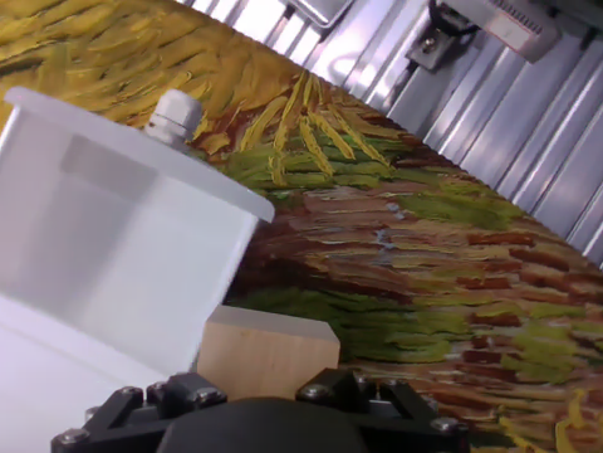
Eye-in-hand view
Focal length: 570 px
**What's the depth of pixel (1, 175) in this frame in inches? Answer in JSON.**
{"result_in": 12.7}

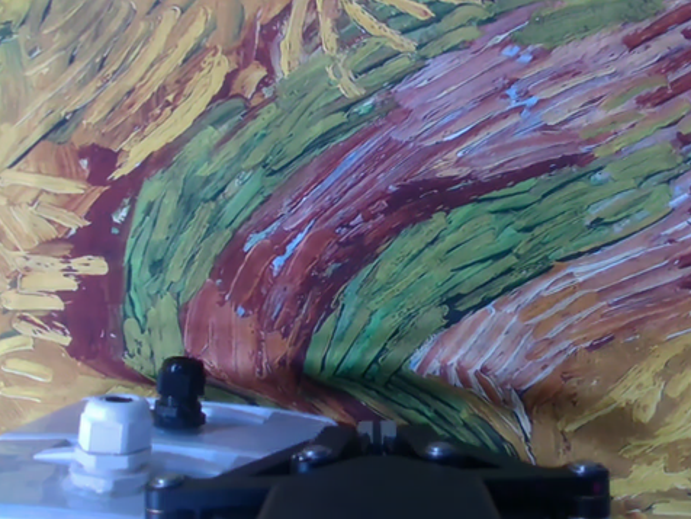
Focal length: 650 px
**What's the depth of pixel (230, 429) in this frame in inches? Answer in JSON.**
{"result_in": 14.3}

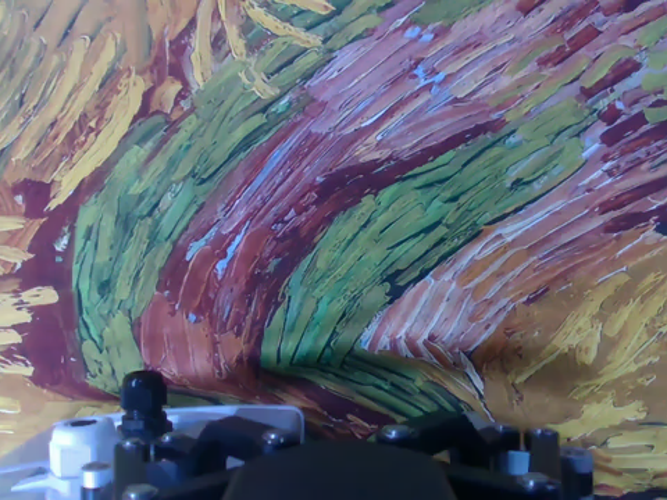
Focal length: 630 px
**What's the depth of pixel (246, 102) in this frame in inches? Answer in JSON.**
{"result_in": 16.8}

